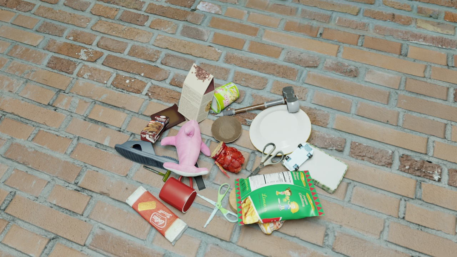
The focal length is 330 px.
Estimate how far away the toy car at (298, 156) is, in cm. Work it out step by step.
Opposite edges: (286, 168), (310, 146)
Actual size across the line of sight ≈ 11.1 cm
Size in the image = √((310 - 286)² + (168 - 146)²) = 33 px
Distance from the camera = focal length × actual size / size in the image = 330 × 11.1 / 33 = 111.0 cm
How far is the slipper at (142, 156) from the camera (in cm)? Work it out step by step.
Opposite edges: (114, 145), (178, 162)
Actual size across the line of sight ≈ 23.7 cm
Size in the image = √((178 - 114)² + (162 - 145)²) = 66 px
Distance from the camera = focal length × actual size / size in the image = 330 × 23.7 / 66 = 118.5 cm
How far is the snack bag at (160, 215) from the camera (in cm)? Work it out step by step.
Opposite edges: (133, 192), (181, 236)
Actual size across the line of sight ≈ 21.9 cm
Size in the image = √((181 - 133)² + (236 - 192)²) = 65 px
Distance from the camera = focal length × actual size / size in the image = 330 × 21.9 / 65 = 111.2 cm
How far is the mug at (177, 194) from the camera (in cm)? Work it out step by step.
Opposite edges: (190, 177), (172, 206)
Actual size across the line of sight ≈ 11.6 cm
Size in the image = √((190 - 172)² + (206 - 177)²) = 34 px
Distance from the camera = focal length × actual size / size in the image = 330 × 11.6 / 34 = 112.6 cm
